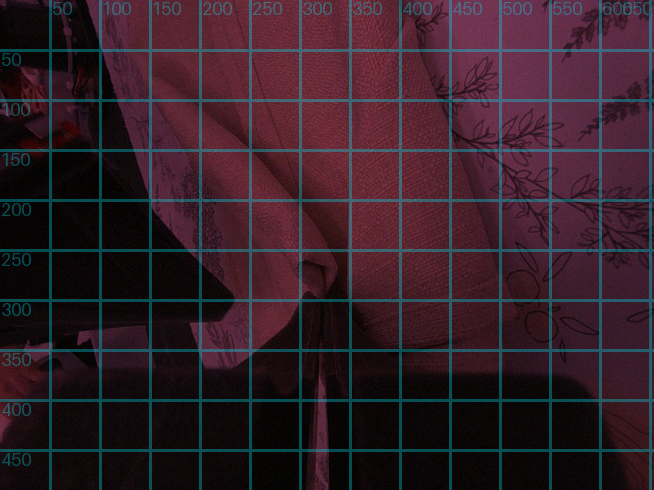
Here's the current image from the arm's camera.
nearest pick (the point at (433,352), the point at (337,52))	The point at (433,352)
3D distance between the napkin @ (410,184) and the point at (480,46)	40mm
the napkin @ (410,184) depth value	103mm
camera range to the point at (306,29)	135mm
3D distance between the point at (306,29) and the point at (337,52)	18mm
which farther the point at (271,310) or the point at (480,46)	The point at (271,310)
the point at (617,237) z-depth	85mm
